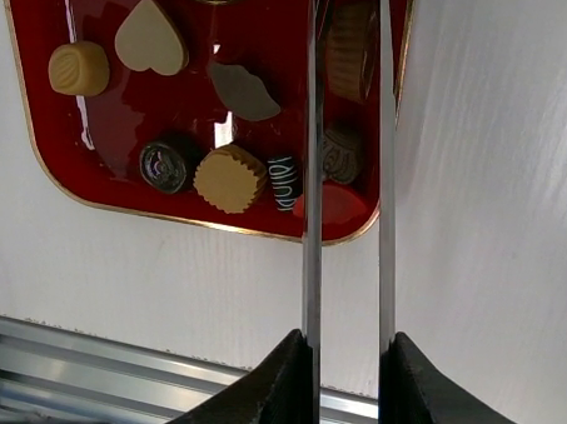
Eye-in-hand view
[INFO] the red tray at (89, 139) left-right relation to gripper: Left.
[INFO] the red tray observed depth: 9.4 inches.
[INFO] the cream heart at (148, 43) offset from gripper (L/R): Left 3.3 inches.
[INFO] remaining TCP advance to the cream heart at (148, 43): 4.9 inches.
